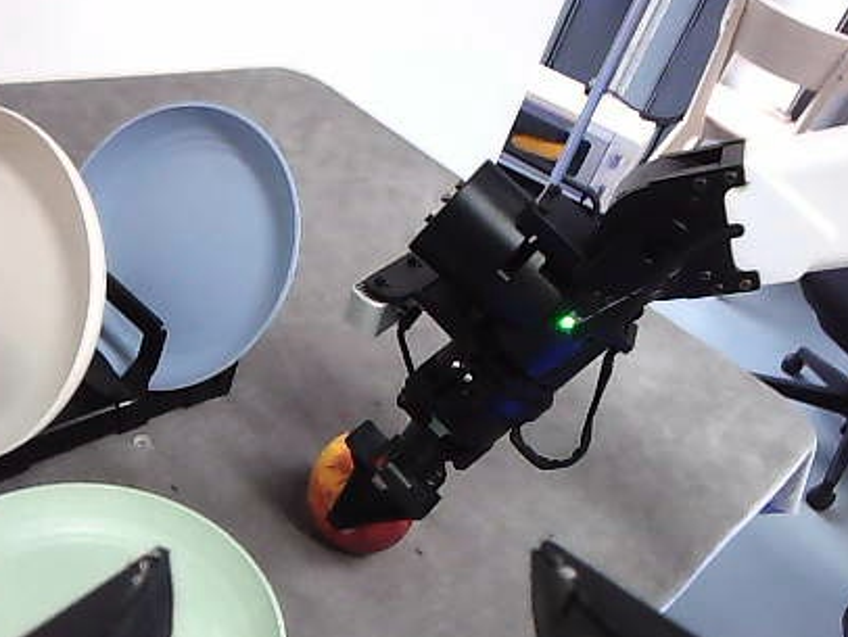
the apple forward separation from the fingertips along the approach axis - 41.0 cm.
the green plate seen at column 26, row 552 left or right of hand - Left.
lateral correction for the apple - Left.
tool tip to the green plate along axis - 34.7 cm.
